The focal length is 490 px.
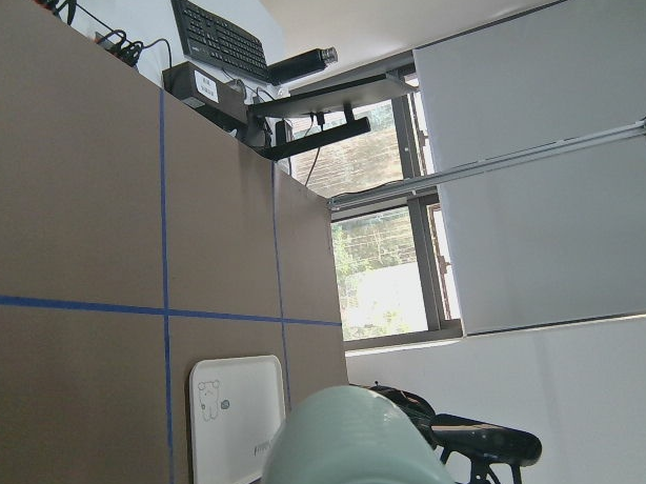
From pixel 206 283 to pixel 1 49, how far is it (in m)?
0.471

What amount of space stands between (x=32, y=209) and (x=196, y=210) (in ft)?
1.095

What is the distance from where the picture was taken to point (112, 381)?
664mm

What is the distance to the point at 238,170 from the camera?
1.074 meters

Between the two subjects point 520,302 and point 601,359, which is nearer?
point 601,359

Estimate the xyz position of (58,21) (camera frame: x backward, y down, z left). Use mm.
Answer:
(-680, -306, 368)

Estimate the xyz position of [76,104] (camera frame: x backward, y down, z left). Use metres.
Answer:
(-0.692, -0.194, 0.348)

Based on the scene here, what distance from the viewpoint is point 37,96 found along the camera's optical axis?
633 mm

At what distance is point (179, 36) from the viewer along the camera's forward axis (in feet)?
3.804

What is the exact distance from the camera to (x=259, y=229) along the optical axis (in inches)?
43.87

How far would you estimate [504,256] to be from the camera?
206.5 centimetres

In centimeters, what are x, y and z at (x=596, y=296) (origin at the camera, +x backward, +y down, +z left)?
(-192.0, 21.4, -107.8)

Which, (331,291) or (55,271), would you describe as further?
(331,291)

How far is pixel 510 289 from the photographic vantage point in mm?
2044

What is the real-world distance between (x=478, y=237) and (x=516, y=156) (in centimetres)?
63.1

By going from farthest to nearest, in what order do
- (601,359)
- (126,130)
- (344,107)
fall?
(601,359) > (344,107) > (126,130)

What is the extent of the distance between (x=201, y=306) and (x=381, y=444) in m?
0.781

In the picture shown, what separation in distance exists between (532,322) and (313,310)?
115.4 centimetres

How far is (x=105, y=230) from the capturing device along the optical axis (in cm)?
70.2

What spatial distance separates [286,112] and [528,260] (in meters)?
1.329

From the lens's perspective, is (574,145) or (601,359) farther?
(601,359)

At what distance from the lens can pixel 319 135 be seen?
1196mm

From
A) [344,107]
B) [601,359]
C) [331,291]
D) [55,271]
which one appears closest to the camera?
[55,271]
